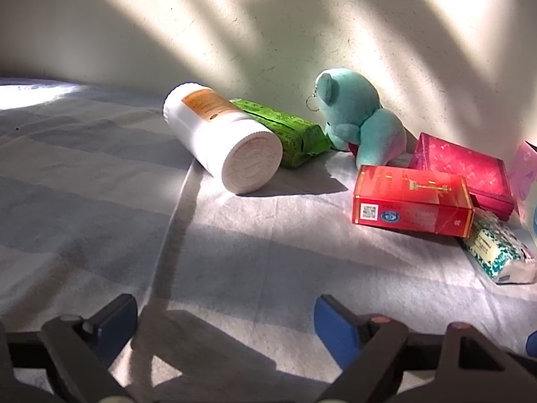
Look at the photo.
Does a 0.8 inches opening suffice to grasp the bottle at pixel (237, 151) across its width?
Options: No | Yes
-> No
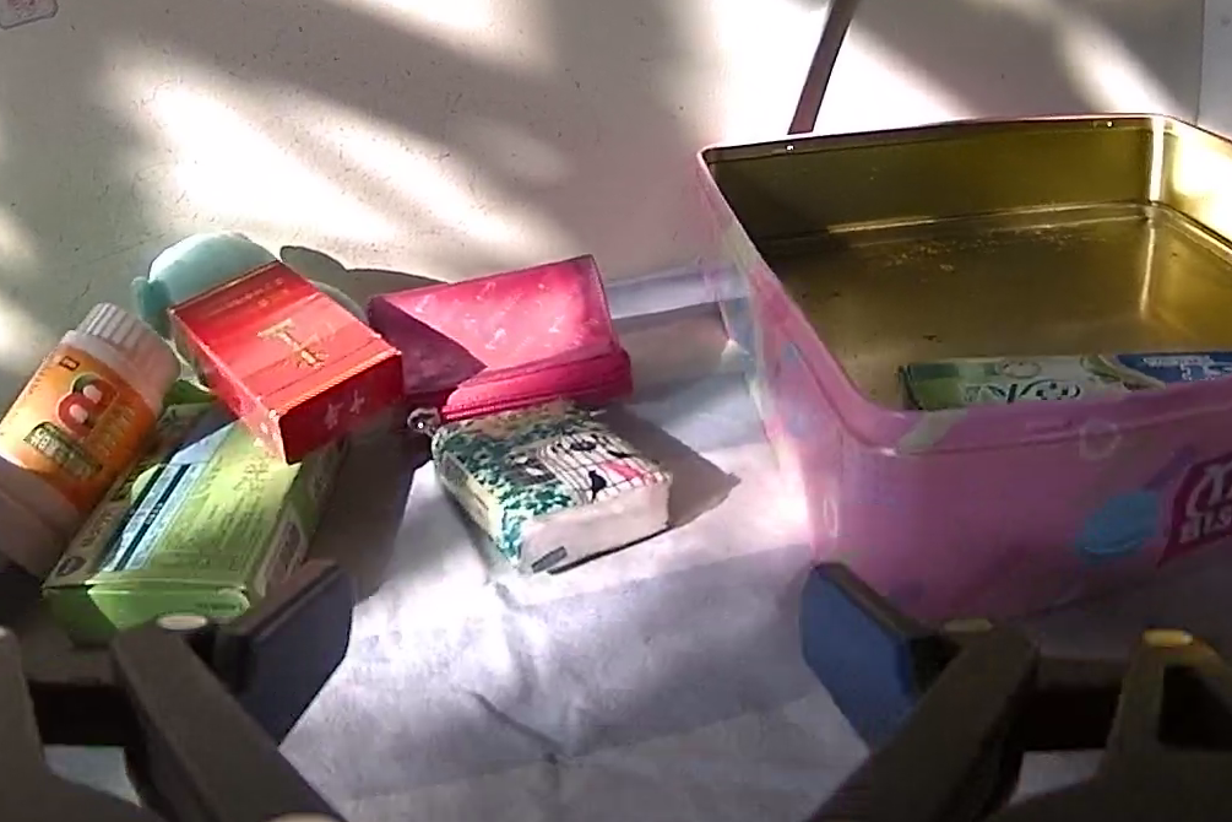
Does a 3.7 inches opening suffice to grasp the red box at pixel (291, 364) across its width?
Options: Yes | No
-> Yes
